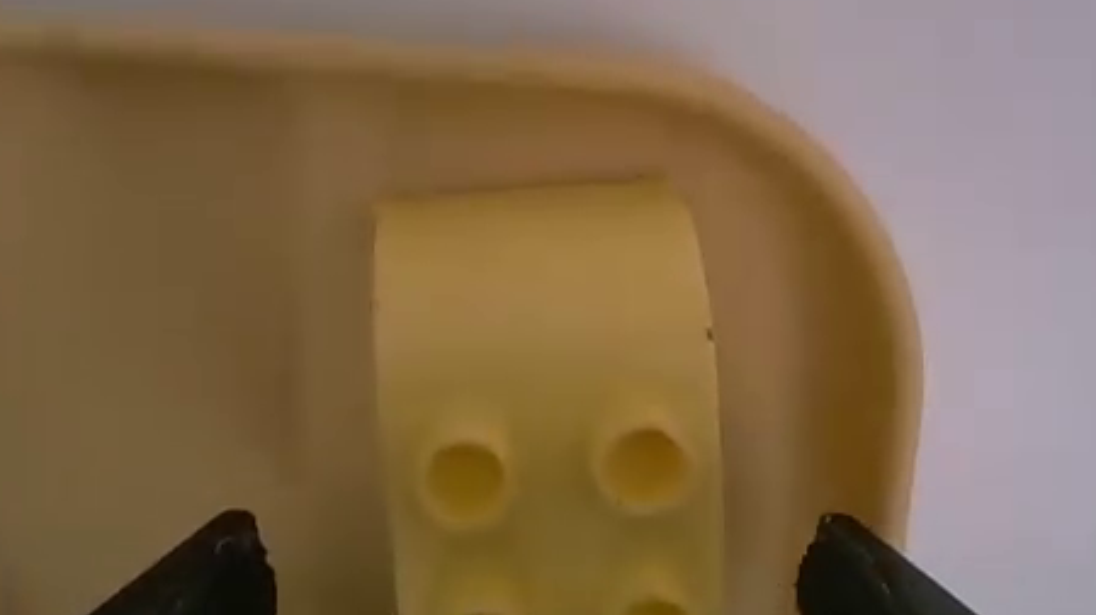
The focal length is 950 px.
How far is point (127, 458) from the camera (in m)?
0.111
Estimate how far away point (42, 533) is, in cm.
11.2
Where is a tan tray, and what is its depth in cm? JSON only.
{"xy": [100, 237], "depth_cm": 10.8}
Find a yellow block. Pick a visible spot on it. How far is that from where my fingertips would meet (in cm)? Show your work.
Where the fingertips would meet: at (533, 567), depth ≈ 9.5 cm
Yellow block: at (543, 329), depth ≈ 9.3 cm
Forward = object depth - fingertip depth = 9.3 - 9.5 = -0.2 cm
Right of the fingertips ≈ 0.1 cm
Down from the fingertips ≈ -2.4 cm
Total distance = sqrt(forward^2 + right^2 + down^2) = sqrt((-0.2)^2 + 0.1^2 + (-2.4)^2) = 2.4 cm
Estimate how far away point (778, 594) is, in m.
0.112
